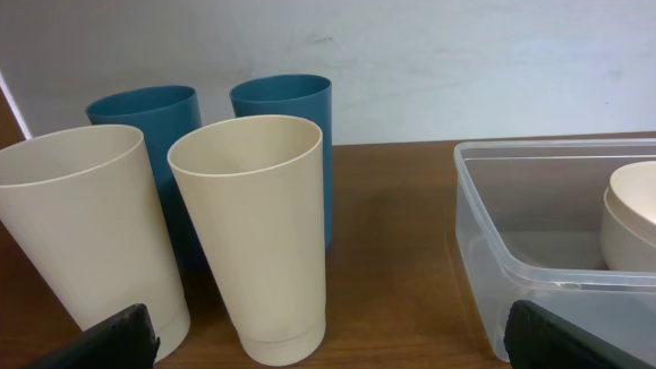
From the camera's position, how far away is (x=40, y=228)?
19.9 centimetres

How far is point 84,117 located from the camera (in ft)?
2.07

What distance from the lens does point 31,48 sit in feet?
1.90

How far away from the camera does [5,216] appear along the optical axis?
0.650 feet

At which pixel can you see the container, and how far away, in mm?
(482, 237), 258 mm

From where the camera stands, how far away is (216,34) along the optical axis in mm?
559

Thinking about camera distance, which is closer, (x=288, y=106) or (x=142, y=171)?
(x=142, y=171)

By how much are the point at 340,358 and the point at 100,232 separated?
186mm

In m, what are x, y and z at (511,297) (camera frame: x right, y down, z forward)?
(0.114, 0.070, 0.224)

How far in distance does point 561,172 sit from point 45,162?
42.9 cm

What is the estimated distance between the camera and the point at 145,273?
0.24 meters

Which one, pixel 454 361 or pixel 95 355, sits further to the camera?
pixel 454 361

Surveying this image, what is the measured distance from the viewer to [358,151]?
0.61 m

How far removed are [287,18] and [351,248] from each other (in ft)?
1.18

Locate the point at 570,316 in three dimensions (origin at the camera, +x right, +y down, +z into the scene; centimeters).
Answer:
(14.7, 8.0, 21.7)

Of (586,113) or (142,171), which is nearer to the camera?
(142,171)

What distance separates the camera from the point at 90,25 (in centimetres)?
56.0

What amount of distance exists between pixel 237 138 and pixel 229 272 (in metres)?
0.09
